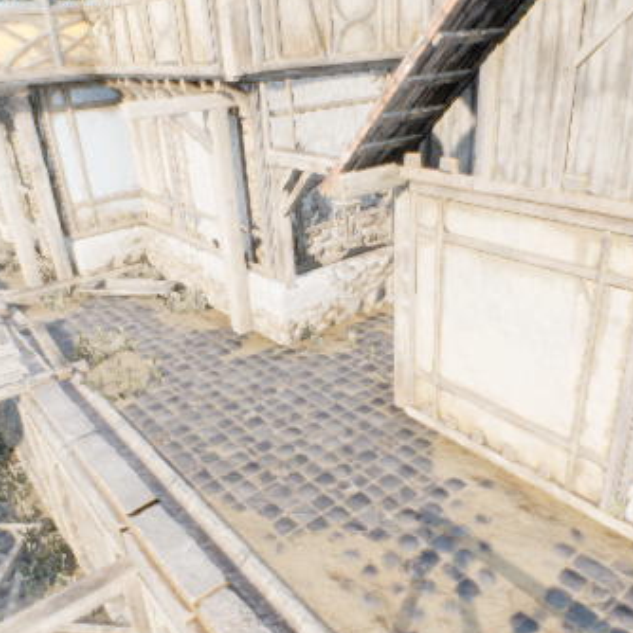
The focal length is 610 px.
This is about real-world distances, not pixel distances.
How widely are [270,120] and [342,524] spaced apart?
18.4 feet

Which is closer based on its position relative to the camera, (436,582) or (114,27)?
(436,582)

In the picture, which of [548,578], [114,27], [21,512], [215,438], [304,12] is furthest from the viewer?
[21,512]

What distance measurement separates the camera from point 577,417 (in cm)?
571

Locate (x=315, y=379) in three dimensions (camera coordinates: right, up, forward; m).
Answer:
(-0.01, -0.93, 8.67)

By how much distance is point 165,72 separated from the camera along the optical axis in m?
9.10

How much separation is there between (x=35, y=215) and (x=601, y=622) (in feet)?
44.8

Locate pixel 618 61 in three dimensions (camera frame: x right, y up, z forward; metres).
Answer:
(2.20, 1.84, 4.46)

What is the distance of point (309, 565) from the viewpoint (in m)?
5.57

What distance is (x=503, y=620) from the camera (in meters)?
4.91

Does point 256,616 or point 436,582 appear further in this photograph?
point 436,582

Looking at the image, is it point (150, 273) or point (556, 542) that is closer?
point (556, 542)

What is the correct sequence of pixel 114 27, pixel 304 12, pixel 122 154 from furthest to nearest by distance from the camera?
1. pixel 122 154
2. pixel 114 27
3. pixel 304 12

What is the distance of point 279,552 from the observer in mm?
5742

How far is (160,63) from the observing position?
30.4 feet

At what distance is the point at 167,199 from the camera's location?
11.9 m

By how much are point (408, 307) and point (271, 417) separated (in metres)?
2.29

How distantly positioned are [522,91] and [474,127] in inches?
22.3

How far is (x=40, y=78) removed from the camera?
10.6 m

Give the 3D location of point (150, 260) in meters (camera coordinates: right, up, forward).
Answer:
(-3.56, 1.17, 13.12)

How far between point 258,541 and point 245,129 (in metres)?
5.89

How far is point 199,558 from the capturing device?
219 inches

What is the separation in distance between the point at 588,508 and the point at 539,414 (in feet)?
3.36
